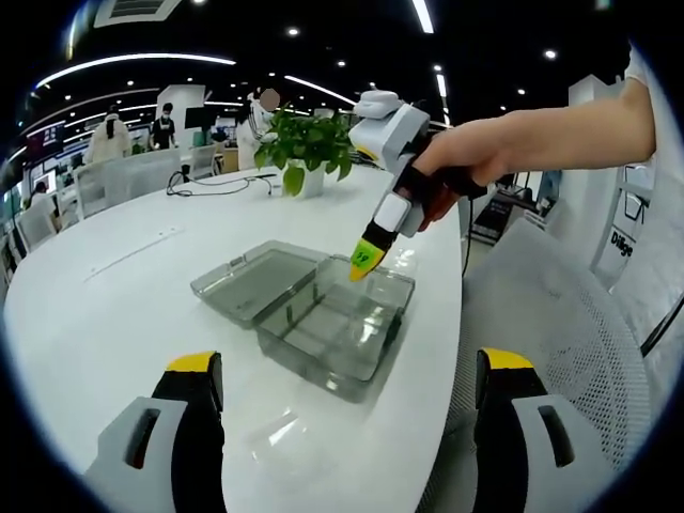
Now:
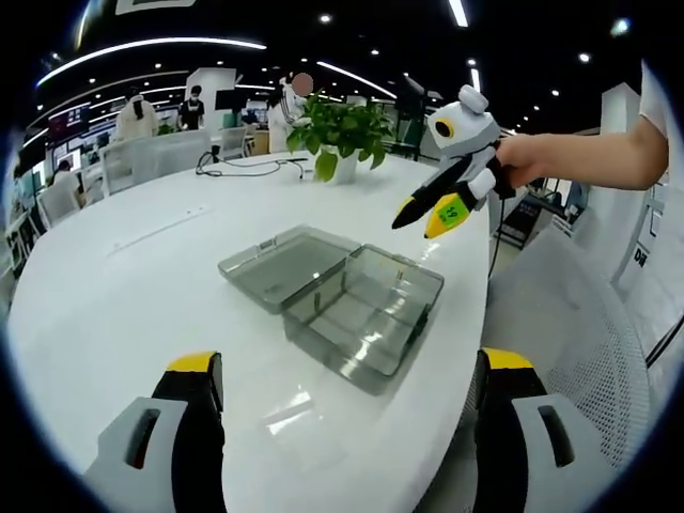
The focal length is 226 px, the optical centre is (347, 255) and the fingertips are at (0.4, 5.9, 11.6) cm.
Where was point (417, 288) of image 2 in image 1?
[389, 292]
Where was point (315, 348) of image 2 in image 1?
[291, 361]
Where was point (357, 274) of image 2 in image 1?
[328, 284]
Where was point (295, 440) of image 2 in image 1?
[281, 453]
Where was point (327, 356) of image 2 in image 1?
[303, 367]
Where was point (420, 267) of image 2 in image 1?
[391, 273]
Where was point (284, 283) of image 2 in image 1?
[256, 299]
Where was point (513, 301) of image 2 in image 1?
[490, 298]
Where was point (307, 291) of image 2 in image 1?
[278, 304]
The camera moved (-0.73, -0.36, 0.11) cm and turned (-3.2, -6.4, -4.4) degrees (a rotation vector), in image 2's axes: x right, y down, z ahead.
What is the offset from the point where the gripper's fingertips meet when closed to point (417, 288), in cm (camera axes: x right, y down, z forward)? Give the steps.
Match in image 1: (389, 292)
Lens distortion: small
Corrected for the turn = (389, 292) rotated by (3.2, 6.4, 4.4) degrees = (413, 284)
Shift in x = 413 - 417 = -4 px, too small to triangulate
Depth by eye ≈ 27.6 cm
Right of the camera ≈ 8.9 cm
Down from the camera ≈ 4.1 cm
From the fingertips = (right, down, depth) - fingertips = (8.9, 4.1, 27.6) - (0.4, 5.9, 11.6) = (8.5, -1.8, 16.0) cm
Is that point where the fingertips would close? no
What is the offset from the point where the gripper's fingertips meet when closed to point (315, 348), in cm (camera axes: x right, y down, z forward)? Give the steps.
Match in image 1: (291, 361)
Lens distortion: small
Corrected for the turn = (291, 361) rotated by (3.2, 6.4, 4.4) degrees = (311, 340)
Shift in y = 340 - 348 = -8 px, too small to triangulate
Depth by eye ≈ 18.5 cm
Right of the camera ≈ -2.8 cm
Down from the camera ≈ 8.2 cm
From the fingertips = (right, down, depth) - fingertips = (-2.8, 8.2, 18.5) - (0.4, 5.9, 11.6) = (-3.2, 2.3, 6.9) cm
Is that point where the fingertips would close? no
